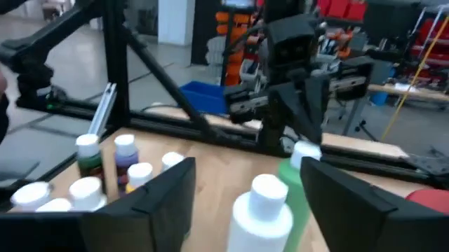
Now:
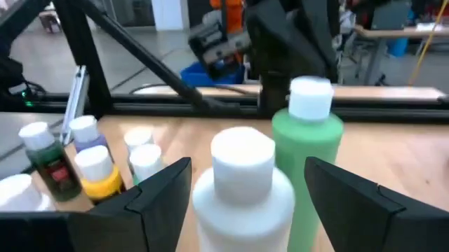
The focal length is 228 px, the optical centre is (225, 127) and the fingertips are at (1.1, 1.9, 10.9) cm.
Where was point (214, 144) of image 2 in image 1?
[253, 182]
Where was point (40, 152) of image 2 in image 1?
[87, 159]
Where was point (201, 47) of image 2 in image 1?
[229, 99]
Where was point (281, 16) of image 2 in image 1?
[293, 93]
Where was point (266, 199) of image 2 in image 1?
[277, 219]
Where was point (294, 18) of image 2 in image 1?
[299, 97]
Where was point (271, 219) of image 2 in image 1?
[279, 231]
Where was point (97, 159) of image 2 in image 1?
[144, 174]
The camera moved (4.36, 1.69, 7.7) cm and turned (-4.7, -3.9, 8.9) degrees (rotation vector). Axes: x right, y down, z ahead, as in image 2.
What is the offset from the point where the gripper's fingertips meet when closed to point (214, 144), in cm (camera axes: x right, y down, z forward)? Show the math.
Match in image 1: (253, 182)
Lens distortion: small
With the camera's turn undone = (253, 182) rotated by (4.7, 3.9, -8.9) degrees = (275, 157)
Shift in x = 275 − 214 = 61 px
Pixels from centre = 275 − 225 = 50 px
Depth = (focal length × move right − pixels from centre × move ahead) / shift = (228 × 4.36 − 50 × 7.7) / 61 = (994.08 − 385) / 61 = 609.08 / 61 = 10.0 cm
Right of the camera = (x − centre x) × depth / focal length = (214 − 225) × 10.0 / 228 = -0.5 cm
Down from the camera = (y − centre y) × depth / focal length = (144 − 127) × 10.0 / 228 = 0.7 cm
From the fingertips = (right, down, depth) − fingertips = (-0.5, 0.7, 10.0) − (1.1, 1.9, 10.9) = (-1.6, -1.2, -0.9) cm
Between the fingers? maybe
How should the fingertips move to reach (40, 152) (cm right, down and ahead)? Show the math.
Match in image 1: (87, 159)
Lens distortion: small
With the camera's turn undone = (87, 159) rotated by (4.7, 3.9, -8.9) degrees = (114, 158)
Shift in x = 114 − 40 = 74 px
Pixels from centre = 114 − 225 = -111 px
Depth = (focal length × move right − pixels from centre × move ahead) / shift = (228 × 4.36 − (-111) × 7.7) / 74 = (994.08 − (-854.7)) / 74 = 1848.78 / 74 = 25.0 cm
Right of the camera ≈ -20.6 cm
Down from the camera ≈ 2.8 cm
From the fingertips = (right, down, depth) − fingertips = (-20.6, 2.8, 25.0) − (1.1, 1.9, 10.9) = (-21.7, 0.9, 14.1) cm
Between the fingers? no
